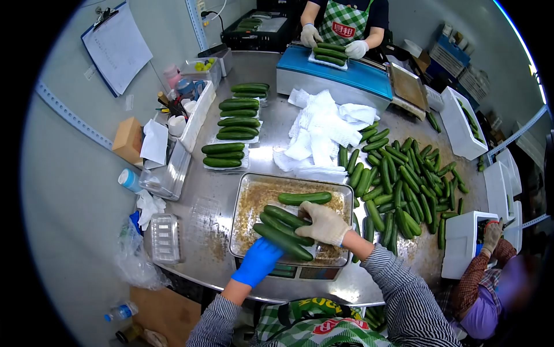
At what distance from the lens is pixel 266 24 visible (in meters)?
1.077

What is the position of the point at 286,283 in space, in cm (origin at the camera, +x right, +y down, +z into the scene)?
(-0.8, 34.5, 49.3)

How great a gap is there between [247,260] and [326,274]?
258 millimetres

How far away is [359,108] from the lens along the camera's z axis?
65.1 centimetres

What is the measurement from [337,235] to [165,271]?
2.261ft

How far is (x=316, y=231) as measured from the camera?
14.19 inches

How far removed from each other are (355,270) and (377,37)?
42.84 inches

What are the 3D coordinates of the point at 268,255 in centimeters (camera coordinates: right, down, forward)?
(-4.7, 18.1, 37.0)

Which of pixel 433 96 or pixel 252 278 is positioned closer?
pixel 252 278

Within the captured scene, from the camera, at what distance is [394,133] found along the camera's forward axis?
743mm

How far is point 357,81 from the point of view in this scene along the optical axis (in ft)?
2.002

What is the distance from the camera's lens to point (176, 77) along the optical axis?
541 mm

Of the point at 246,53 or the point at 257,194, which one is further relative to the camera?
the point at 246,53

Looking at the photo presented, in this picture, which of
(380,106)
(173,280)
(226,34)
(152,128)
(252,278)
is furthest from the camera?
(226,34)

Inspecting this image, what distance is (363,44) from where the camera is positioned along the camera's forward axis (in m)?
0.571

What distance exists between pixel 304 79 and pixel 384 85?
35.6cm

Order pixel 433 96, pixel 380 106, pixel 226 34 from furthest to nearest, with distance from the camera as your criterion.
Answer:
pixel 226 34, pixel 433 96, pixel 380 106

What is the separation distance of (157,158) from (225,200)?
275 mm

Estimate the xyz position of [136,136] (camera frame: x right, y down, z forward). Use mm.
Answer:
(-532, -135, 431)

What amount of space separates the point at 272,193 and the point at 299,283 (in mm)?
320

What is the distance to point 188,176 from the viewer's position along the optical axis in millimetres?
627

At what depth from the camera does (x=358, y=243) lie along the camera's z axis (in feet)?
1.095

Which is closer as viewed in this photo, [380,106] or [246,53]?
[380,106]
